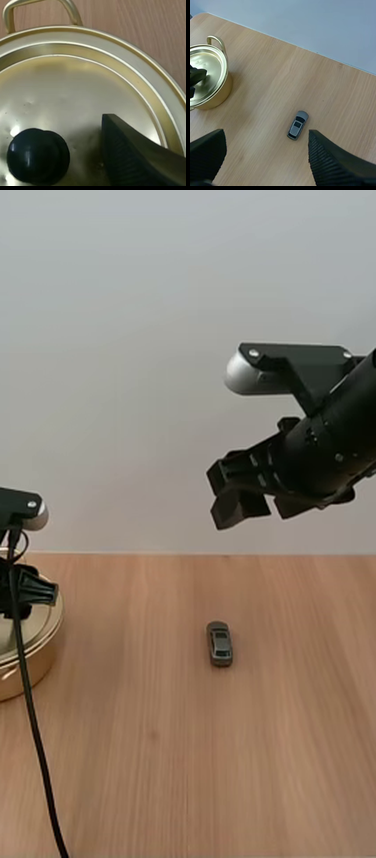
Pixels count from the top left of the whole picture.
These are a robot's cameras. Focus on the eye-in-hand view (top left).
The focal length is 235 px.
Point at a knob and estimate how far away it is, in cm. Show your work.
Location: (37, 155)
Edge pixels: (31, 184), (44, 131)
Size in pixels = sqrt((44 - 31)^2 + (184 - 131)^2) = 55 px
Real size ≈ 2.4 cm
Distance from the camera = focal length * real size / size in pixels = 235 * 2.4 / 55 = 10.3 cm
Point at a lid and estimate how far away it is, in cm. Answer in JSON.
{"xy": [63, 76], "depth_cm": 14.9}
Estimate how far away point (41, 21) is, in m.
0.260
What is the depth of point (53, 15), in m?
0.259
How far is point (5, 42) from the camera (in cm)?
16.4
